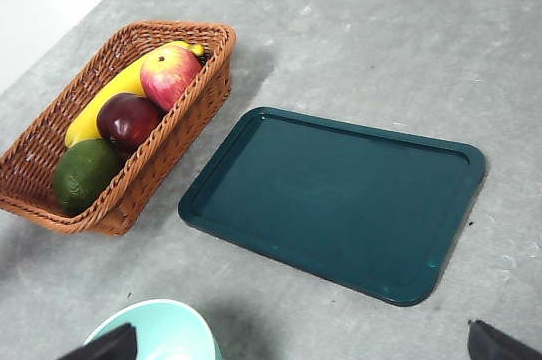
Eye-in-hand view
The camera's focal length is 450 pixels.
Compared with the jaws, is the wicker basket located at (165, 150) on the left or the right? Left.
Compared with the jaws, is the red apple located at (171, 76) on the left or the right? Left.
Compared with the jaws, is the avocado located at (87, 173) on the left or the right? Left.
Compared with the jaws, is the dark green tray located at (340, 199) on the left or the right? Right.
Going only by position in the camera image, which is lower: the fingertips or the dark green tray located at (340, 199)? The fingertips.
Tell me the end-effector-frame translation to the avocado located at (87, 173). 213 mm left, 40 mm down, 334 mm forward.
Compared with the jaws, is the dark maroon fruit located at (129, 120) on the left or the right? Left.
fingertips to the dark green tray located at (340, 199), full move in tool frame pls 34 mm right, 53 mm down, 290 mm forward.
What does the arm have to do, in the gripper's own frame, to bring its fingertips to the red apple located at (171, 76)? 138 mm left, 48 mm up, 400 mm forward.
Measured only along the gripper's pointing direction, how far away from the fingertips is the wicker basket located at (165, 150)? 351 mm.
